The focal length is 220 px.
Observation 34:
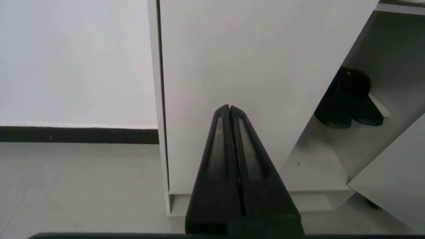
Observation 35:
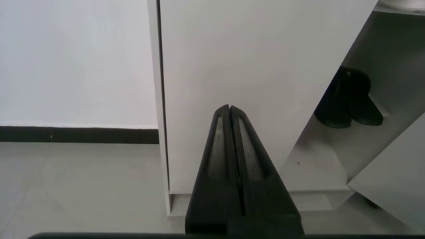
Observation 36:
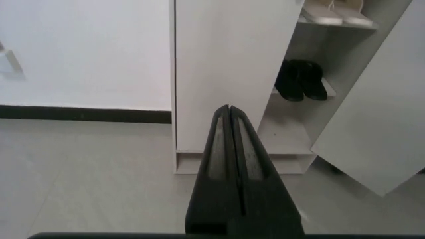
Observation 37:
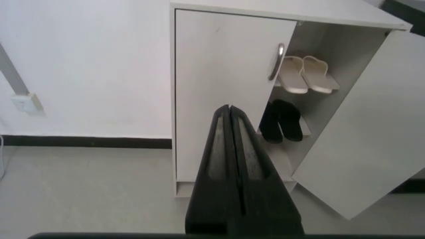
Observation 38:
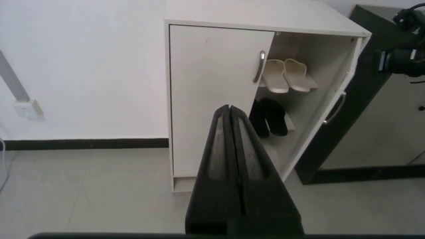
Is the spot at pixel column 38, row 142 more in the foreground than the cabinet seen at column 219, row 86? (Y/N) N
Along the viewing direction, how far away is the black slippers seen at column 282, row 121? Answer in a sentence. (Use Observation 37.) That's 786 mm.
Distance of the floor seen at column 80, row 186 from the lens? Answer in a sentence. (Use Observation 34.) It's roughly 610 mm from the lens.
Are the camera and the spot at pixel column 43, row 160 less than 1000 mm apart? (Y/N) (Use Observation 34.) Y
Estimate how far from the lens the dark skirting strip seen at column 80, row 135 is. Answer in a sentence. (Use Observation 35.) I'd say 687 mm.
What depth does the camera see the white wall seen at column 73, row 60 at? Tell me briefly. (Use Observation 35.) 528 mm from the camera.
